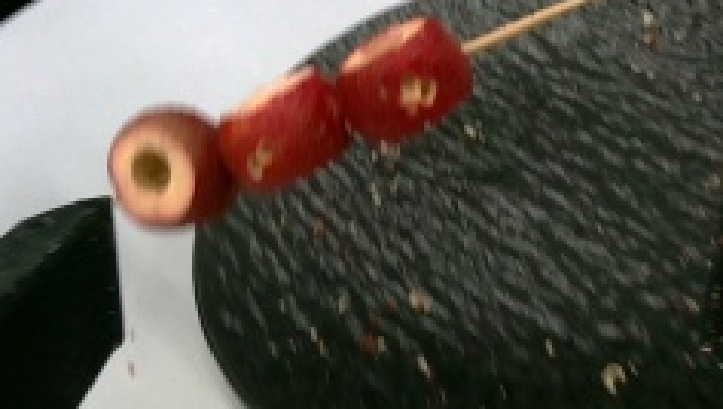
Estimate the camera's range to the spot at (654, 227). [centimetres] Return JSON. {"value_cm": 19.3}
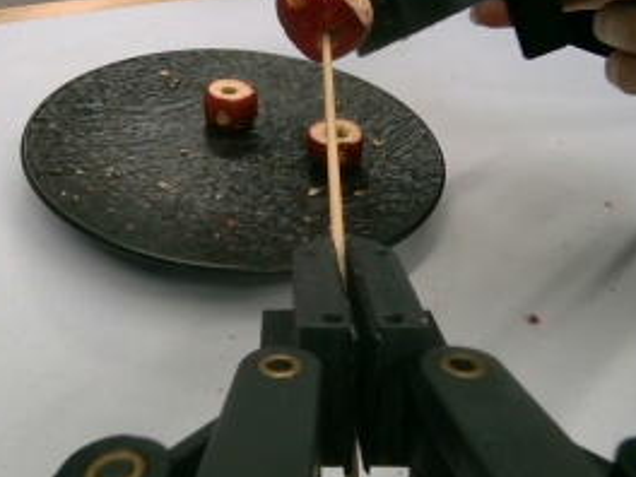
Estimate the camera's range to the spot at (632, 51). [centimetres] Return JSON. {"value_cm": 21.6}
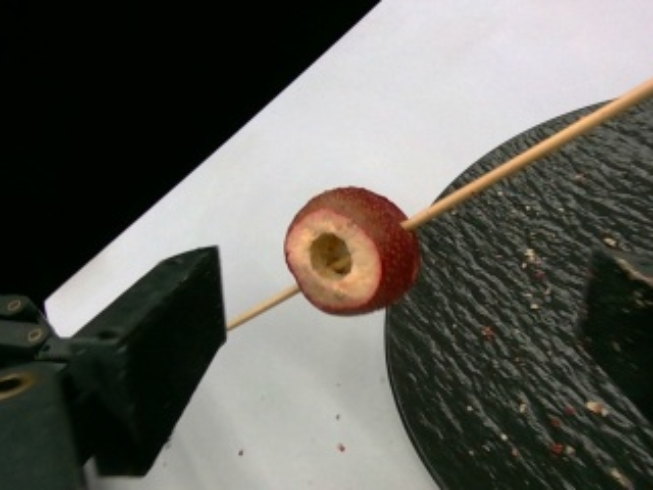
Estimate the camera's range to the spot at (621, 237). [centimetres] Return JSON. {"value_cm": 17.5}
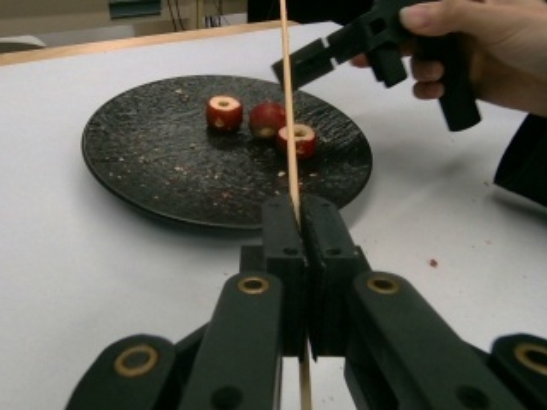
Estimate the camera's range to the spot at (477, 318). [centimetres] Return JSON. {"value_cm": 20.4}
